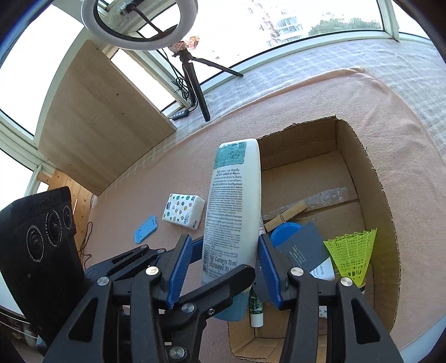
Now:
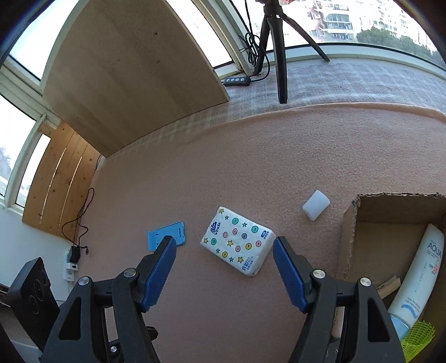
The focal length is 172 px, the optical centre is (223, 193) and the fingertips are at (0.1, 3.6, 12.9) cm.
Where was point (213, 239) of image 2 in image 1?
[167, 213]
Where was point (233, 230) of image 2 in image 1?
[177, 203]
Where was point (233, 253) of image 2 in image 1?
[178, 216]
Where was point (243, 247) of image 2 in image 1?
[183, 210]
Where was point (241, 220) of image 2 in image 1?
[181, 196]
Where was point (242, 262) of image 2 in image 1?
[183, 218]
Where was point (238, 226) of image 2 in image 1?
[179, 199]
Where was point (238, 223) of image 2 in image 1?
[179, 198]
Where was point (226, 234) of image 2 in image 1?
[174, 206]
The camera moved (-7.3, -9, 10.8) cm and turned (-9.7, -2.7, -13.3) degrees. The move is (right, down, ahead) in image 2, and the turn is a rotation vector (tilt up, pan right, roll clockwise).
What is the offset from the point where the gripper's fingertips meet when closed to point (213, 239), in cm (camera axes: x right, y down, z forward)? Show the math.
Match in image 1: (167, 213)
Lens distortion: small
Corrected for the turn = (167, 213) rotated by (9.7, 2.7, 13.3) degrees = (176, 172)
Shift in y = 172 - 239 = -67 px
Pixels from centre = 172 - 193 = -21 px
Depth = (focal length * move down - pixels from centre * move ahead) / shift = (172 * (-9) - (-21) * 10.8) / (-67) = (-1548 - (-226.8)) / (-67) = -1321.2 / (-67) = 19.7 cm
Right of the camera = (x - centre x) * depth / focal length = (213 - 223) * 19.7 / 172 = -1.1 cm
Down from the camera = (y - centre y) * depth / focal length = (239 - 193) * 19.7 / 172 = 5.3 cm
Offset = (right, down, depth) - fingertips = (-1.1, 5.3, 19.7) - (0.1, 3.6, 12.9) = (-1.2, 1.7, 6.8) cm
Would the fingertips close on that exact spot? no
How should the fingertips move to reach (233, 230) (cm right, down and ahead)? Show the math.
Match in image 1: (177, 203)
Lens distortion: small
Corrected for the turn = (177, 203) rotated by (9.7, 2.7, 13.3) degrees = (187, 164)
Shift in y = 164 - 230 = -66 px
Pixels from centre = 164 - 193 = -29 px
Depth = (focal length * move down - pixels from centre * move ahead) / shift = (172 * (-9) - (-29) * 10.8) / (-66) = (-1548 - (-313.2)) / (-66) = -1234.8 / (-66) = 18.7 cm
Right of the camera = (x - centre x) * depth / focal length = (233 - 223) * 18.7 / 172 = 1.1 cm
Down from the camera = (y - centre y) * depth / focal length = (230 - 193) * 18.7 / 172 = 4.0 cm
Offset = (right, down, depth) - fingertips = (1.1, 4.0, 18.7) - (0.1, 3.6, 12.9) = (1.0, 0.4, 5.8) cm
Would the fingertips close on that exact spot? no
